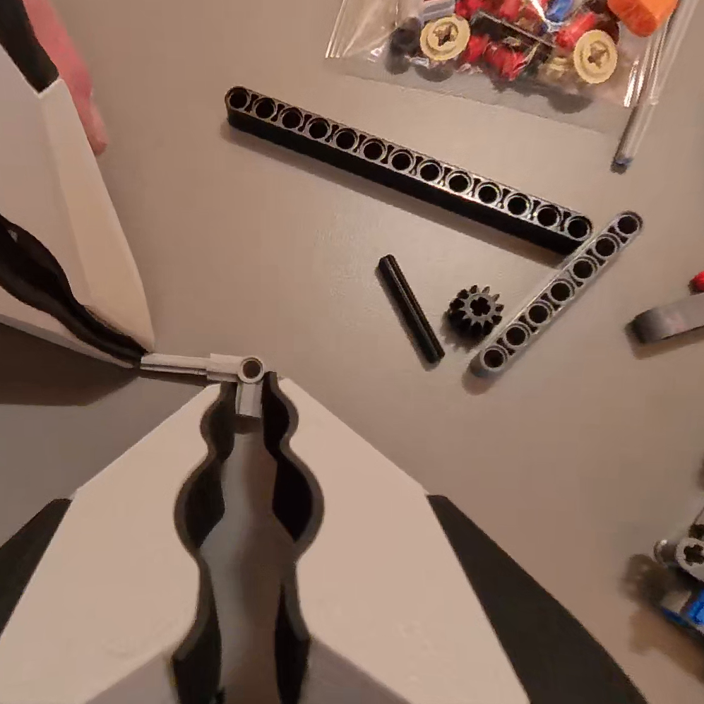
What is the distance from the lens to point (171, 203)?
16.5cm

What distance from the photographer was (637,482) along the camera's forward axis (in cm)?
15.6

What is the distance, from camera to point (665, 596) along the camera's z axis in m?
0.141

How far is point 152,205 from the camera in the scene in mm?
165

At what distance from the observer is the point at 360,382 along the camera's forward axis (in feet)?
0.513

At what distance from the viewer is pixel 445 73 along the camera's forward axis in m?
0.182

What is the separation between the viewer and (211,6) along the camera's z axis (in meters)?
0.183

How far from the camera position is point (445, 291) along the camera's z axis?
0.165 meters

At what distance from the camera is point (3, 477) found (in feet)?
0.455
